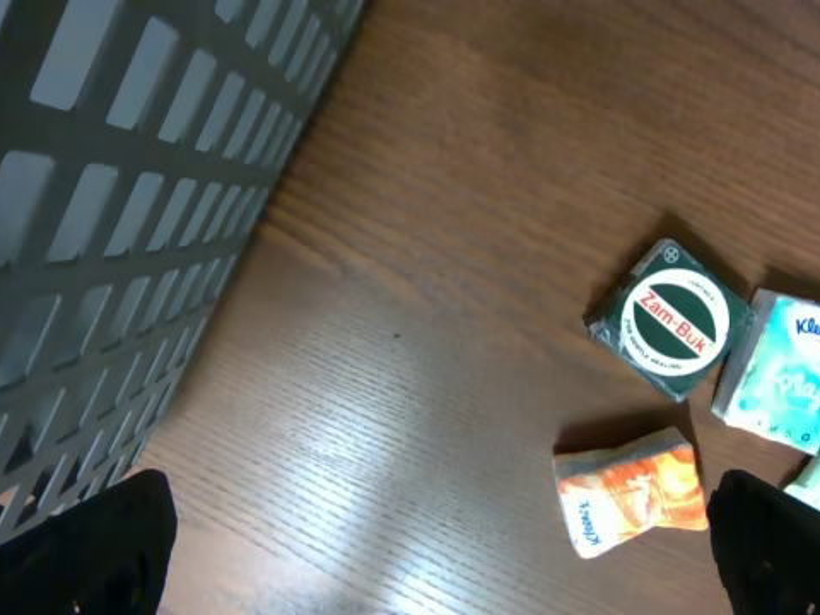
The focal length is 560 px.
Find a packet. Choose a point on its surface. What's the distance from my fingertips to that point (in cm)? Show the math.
Where the fingertips would meet: at (429, 505), depth ≈ 9.5 cm
Packet: at (627, 486), depth ≈ 28.9 cm
Forward = object depth - fingertip depth = 28.9 - 9.5 = 19.4 cm
Right of the fingertips ≈ 10.2 cm
Down from the fingertips ≈ 5.9 cm
Distance = sqrt(forward^2 + right^2 + down^2) = sqrt(19.4^2 + 10.2^2 + 5.9^2) = 22.7 cm
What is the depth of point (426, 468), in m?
0.333
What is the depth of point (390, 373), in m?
0.328
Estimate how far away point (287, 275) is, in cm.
32.5
